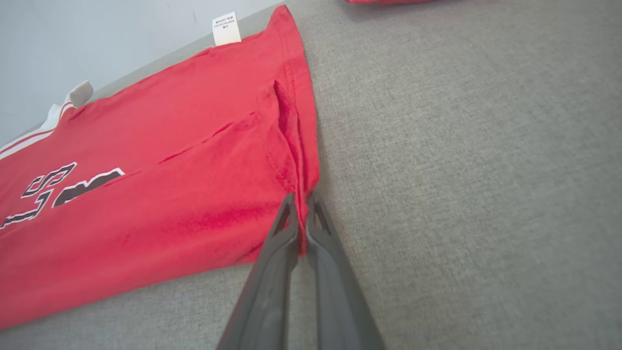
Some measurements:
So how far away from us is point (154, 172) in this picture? 15 centimetres
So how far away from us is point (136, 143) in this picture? 19 centimetres
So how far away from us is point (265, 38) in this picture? 22 centimetres
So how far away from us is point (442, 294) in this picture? 9 centimetres
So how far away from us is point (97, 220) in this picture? 15 centimetres
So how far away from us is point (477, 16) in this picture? 17 centimetres
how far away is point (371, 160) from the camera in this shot 13 centimetres
